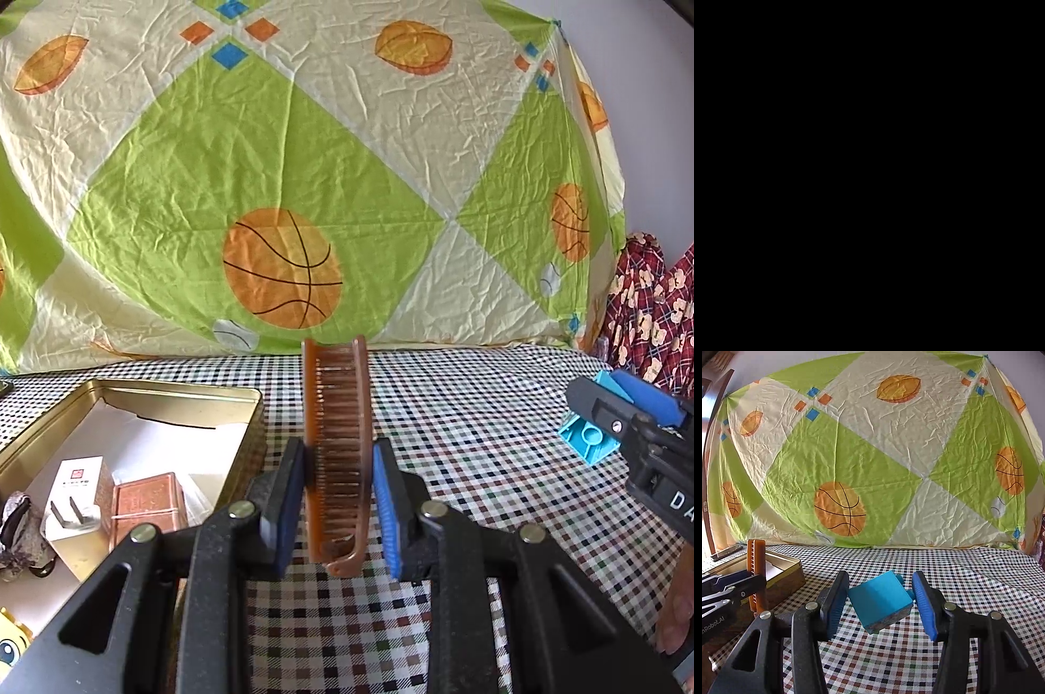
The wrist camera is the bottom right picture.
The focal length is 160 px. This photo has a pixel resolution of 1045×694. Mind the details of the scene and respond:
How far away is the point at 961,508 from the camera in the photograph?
1.337 ft

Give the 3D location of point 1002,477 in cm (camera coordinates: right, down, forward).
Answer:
(39.4, -14.9, 36.7)

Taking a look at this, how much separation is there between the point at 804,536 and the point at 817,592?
275 mm

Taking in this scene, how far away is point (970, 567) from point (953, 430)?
1.229 feet

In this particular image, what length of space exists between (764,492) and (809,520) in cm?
21.4

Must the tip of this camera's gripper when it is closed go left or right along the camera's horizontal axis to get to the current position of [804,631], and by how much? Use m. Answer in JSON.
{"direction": "left", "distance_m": 0.037}

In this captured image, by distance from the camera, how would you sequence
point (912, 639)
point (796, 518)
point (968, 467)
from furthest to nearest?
point (796, 518) > point (968, 467) > point (912, 639)

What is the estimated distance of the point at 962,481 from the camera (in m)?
0.394

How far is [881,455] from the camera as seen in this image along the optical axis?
0.407 m

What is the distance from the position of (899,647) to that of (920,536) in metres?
0.327

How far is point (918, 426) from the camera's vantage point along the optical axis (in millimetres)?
379

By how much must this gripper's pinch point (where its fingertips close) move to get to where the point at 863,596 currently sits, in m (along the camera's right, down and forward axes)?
(-0.013, 0.004, -0.028)

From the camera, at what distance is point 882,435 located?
0.396 metres

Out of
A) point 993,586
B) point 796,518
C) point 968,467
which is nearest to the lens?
point 993,586

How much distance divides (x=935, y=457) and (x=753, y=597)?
479 millimetres

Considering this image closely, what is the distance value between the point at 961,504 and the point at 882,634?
1.258 feet

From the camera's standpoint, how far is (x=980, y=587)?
0.255m

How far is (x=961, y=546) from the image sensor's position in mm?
428

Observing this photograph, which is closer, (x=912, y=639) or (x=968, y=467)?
(x=912, y=639)

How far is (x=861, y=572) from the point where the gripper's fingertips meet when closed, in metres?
0.239

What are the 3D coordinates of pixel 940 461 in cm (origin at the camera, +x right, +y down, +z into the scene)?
(17.9, -16.8, 39.2)

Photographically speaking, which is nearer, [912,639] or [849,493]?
[912,639]

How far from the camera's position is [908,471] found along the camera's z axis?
16.06 inches

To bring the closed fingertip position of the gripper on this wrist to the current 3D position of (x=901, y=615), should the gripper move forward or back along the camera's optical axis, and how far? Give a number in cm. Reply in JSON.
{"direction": "back", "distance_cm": 3.2}

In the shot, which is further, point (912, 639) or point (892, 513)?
point (892, 513)

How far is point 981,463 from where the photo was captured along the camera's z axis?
14.73 inches

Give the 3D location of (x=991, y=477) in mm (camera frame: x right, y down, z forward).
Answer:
(350, -140, 376)
